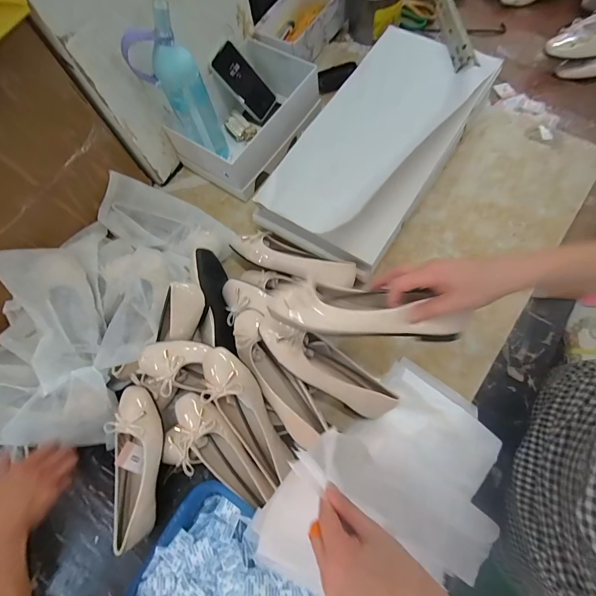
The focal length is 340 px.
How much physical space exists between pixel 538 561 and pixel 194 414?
537mm

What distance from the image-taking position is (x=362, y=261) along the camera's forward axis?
61.5 cm

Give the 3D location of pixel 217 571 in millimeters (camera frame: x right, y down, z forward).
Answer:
(-120, 403, 489)

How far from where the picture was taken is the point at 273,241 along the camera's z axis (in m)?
0.688

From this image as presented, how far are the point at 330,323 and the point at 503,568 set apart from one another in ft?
1.972

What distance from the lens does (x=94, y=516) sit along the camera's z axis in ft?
1.972

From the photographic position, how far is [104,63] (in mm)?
567

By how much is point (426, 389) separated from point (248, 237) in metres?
0.429

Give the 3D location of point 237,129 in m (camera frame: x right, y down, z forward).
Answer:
(-0.146, -0.406, 0.814)

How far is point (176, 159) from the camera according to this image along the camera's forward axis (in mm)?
785

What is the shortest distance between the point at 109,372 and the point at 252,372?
28.2 cm

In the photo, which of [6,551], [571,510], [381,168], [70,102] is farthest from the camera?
[381,168]

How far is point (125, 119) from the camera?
66.0 centimetres

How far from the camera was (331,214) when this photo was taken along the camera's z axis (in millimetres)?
780

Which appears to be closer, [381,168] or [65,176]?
[65,176]

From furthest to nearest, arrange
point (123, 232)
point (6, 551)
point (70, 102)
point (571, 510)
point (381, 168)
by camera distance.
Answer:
point (381, 168) → point (123, 232) → point (70, 102) → point (6, 551) → point (571, 510)

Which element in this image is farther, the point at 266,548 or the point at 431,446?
the point at 431,446

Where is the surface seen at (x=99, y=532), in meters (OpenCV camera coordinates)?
(-0.354, 0.418, 0.590)

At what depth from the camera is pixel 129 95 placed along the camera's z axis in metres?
0.630

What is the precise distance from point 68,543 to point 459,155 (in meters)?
1.093

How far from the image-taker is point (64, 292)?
63.5 cm

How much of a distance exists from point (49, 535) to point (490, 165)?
3.765 feet
